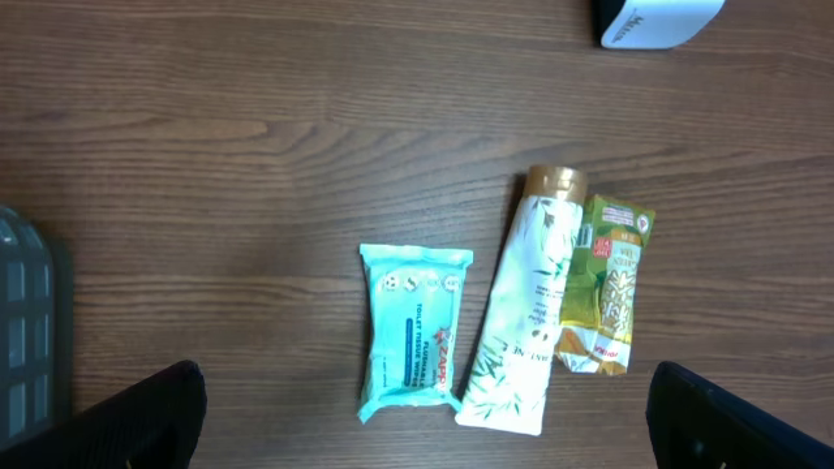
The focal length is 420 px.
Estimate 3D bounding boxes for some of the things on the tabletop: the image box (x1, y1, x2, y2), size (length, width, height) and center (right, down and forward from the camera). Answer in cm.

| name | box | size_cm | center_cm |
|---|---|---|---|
| white tube | [456, 167, 586, 435] | [20.2, 6.3, 4.8] | [8.1, 5.1, 32.9] |
| green snack packet | [358, 244, 473, 423] | [12.4, 8.1, 3.4] | [-0.2, 7.2, 32.3] |
| green snack packet | [555, 195, 655, 375] | [13.2, 5.5, 5.2] | [14.1, 4.1, 33.6] |

